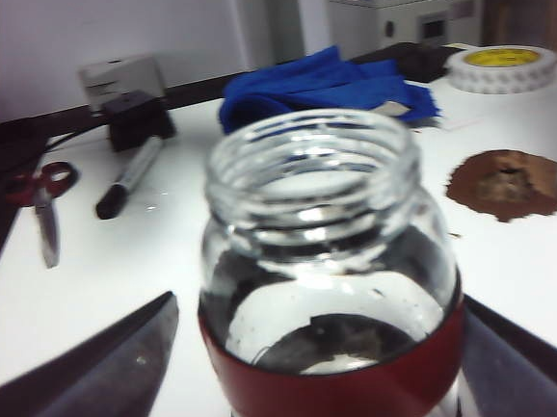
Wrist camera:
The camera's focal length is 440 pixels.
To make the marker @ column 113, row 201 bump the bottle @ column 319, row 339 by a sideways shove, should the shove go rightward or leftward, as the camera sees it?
rightward
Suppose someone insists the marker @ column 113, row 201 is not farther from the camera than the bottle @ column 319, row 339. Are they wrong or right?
wrong
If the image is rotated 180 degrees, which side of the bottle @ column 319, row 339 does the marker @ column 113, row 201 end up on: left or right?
right
